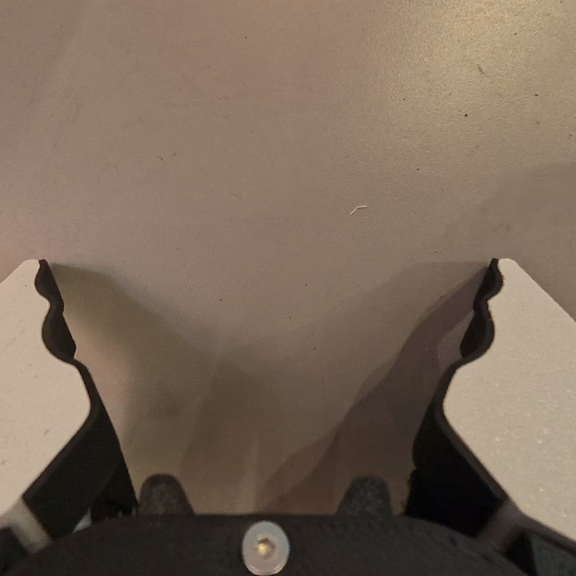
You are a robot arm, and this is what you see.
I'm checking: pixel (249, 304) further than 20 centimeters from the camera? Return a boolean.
False

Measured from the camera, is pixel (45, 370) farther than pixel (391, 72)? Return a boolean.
False

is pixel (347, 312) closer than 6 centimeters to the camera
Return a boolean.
False

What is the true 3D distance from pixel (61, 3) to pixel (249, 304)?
12.6 centimeters

